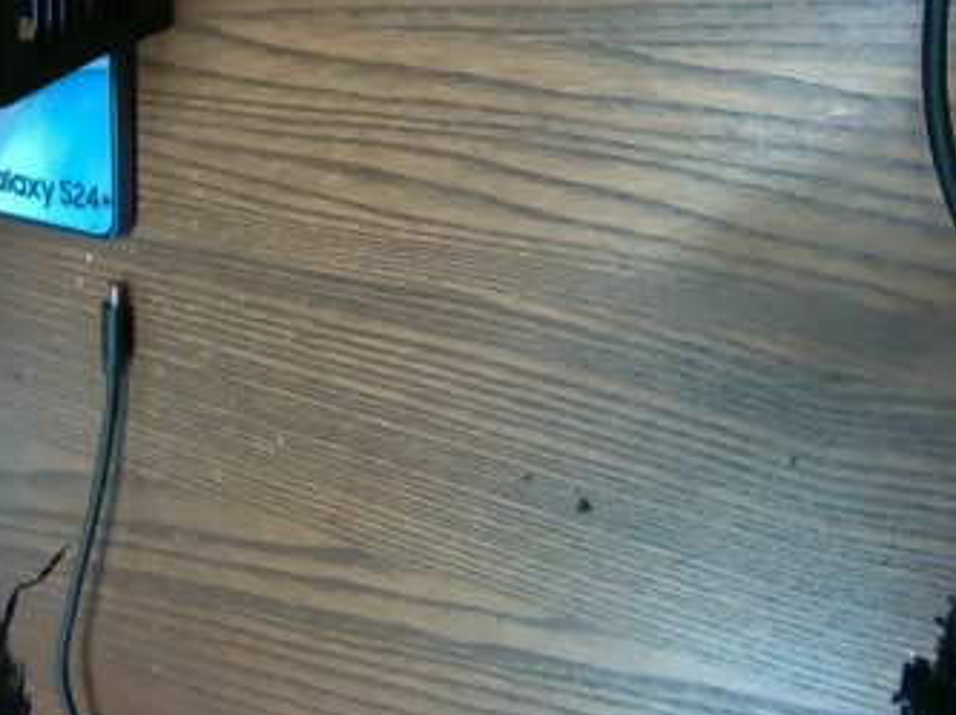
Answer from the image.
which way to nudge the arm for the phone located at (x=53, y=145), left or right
That's left.

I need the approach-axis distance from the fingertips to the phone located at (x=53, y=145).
Something like 23.6 cm.

